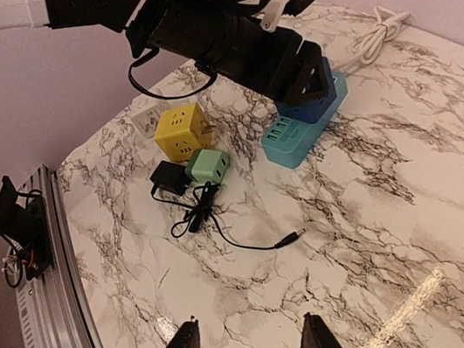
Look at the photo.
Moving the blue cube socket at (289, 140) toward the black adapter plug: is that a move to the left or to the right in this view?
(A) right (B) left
B
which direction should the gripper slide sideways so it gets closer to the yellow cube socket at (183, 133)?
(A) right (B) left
B
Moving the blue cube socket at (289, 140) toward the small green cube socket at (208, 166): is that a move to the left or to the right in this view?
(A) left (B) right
A
